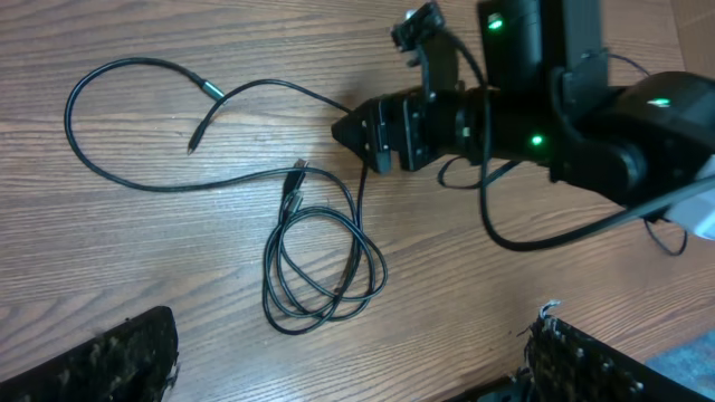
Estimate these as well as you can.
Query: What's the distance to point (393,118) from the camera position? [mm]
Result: I'd estimate 306 mm.
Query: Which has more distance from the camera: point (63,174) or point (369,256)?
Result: Point (369,256) is more distant.
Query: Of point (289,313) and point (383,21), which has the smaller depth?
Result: Point (289,313) is closer.
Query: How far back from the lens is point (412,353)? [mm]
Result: About 435 mm.
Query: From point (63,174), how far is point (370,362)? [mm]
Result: Somewhere around 361 mm.
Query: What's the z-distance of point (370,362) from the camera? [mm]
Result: About 414 mm from the camera.
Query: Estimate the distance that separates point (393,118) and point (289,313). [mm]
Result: Roughly 228 mm in a straight line.
